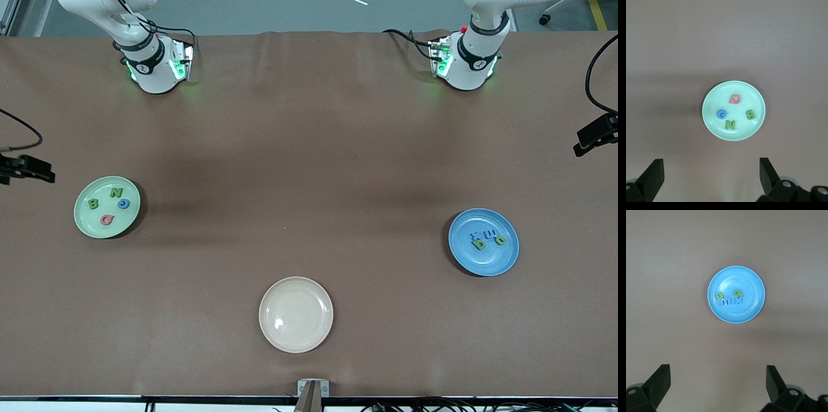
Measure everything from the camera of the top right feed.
The mint green plate seen at <753, 95>, left or right of the fingertips, and how much (centimeters)? Answer: 11.0 cm to the right.
In the tool frame, what's the up-or-down component of the offset to the mint green plate seen at <753, 95> from the tool axis (centimeters)? Answer: 4.0 cm up.
How far does the arm still need to advance before the fingertips are even with the mint green plate seen at <753, 95> (centimeters)? Answer: 35.6 cm.
